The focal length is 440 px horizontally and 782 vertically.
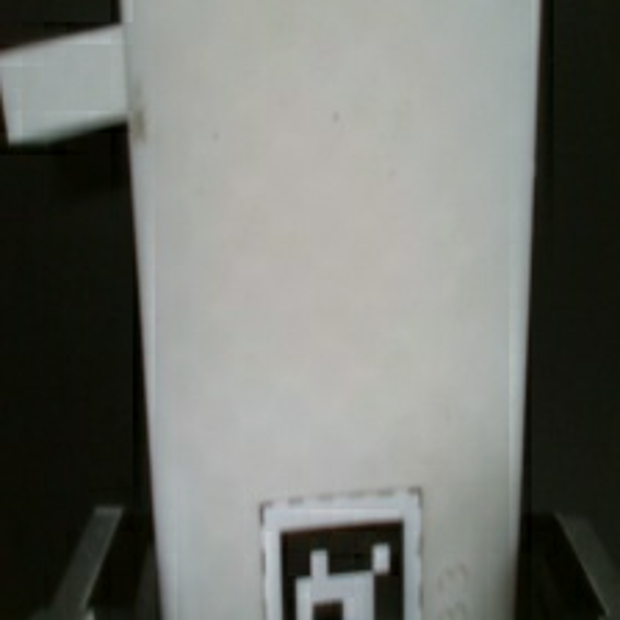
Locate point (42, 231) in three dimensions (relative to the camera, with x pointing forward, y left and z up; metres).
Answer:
(0.222, 0.137, 0.021)

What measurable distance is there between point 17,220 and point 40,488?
82 millimetres

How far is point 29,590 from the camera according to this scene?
0.245m

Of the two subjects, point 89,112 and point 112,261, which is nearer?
point 89,112

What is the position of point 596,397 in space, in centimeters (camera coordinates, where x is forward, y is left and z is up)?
(24.5, -15.8, -2.9)

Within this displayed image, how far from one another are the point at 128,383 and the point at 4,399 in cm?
6.5

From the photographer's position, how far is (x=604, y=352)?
242 mm

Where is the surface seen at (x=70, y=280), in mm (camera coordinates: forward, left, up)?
(225, 125, 7)

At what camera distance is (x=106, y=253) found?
0.737 ft

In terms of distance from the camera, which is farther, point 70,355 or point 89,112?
point 70,355

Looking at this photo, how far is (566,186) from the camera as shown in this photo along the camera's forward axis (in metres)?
0.232

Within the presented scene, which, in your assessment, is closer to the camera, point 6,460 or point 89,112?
point 89,112

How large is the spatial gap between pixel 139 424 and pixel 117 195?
69 millimetres

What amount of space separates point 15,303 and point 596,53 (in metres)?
0.307

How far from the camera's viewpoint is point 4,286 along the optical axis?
0.224 meters

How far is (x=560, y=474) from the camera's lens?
249mm

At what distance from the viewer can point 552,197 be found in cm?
23.3

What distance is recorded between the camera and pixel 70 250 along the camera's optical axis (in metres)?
0.224

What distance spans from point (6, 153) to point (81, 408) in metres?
0.080

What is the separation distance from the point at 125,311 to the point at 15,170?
6.5cm

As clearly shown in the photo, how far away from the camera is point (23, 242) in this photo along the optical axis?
222 mm
